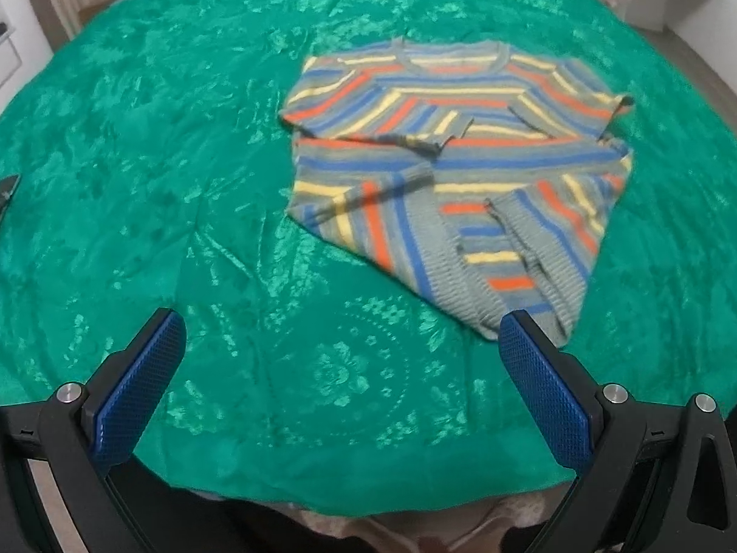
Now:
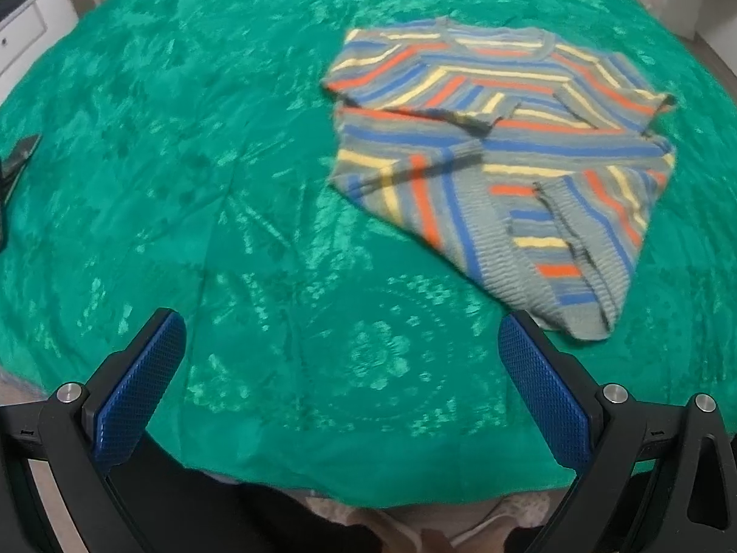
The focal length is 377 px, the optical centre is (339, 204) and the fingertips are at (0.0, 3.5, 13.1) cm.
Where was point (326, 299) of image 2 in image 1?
[288, 324]
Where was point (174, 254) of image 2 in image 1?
[147, 290]
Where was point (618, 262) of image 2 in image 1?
[572, 270]
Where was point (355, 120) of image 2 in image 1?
[310, 151]
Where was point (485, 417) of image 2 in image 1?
[447, 427]
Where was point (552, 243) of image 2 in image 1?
[505, 257]
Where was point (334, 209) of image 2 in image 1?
[292, 239]
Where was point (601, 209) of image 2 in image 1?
[555, 219]
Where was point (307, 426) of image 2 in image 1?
[278, 443]
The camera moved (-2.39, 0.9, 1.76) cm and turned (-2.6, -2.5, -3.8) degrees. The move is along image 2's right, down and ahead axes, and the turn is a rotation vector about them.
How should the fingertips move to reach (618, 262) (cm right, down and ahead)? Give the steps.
In image 1: (572, 270)
Lens distortion: too large to triangulate
Estimated depth ≈ 23.9 cm
Right of the camera ≈ 22.4 cm
Down from the camera ≈ 4.7 cm
Offset = (right, down, depth) − fingertips = (22.4, 4.7, 23.9) − (0.0, 3.5, 13.1) = (22.4, 1.2, 10.8) cm
Between the fingers? no
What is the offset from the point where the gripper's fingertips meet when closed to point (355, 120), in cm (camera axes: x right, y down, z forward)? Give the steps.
In image 1: (310, 151)
Lens distortion: small
With the camera's turn undone = (310, 151) rotated by (2.6, 2.5, 3.8) degrees = (330, 132)
Parallax in x = 330 − 355 = -25 px
Pixels from centre = 330 − 339 = -9 px
Depth = (focal length × move right − pixels from centre × move ahead) / parallax = (377 × (-2.39) − (-9) × 1.76) / (-25) = (-901.03 − (-15.84)) / (-25) = -885.19 / (-25) = 35.4 cm
Right of the camera = (x − centre x) × depth / focal length = (355 − 339) × 35.4 / 377 = 1.5 cm
Down from the camera = (y − centre y) × depth / focal length = (120 − 204) × 35.4 / 377 = -7.9 cm
Offset = (right, down, depth) − fingertips = (1.5, -7.9, 35.4) − (0.0, 3.5, 13.1) = (1.5, -11.4, 22.3) cm
Between the fingers? no
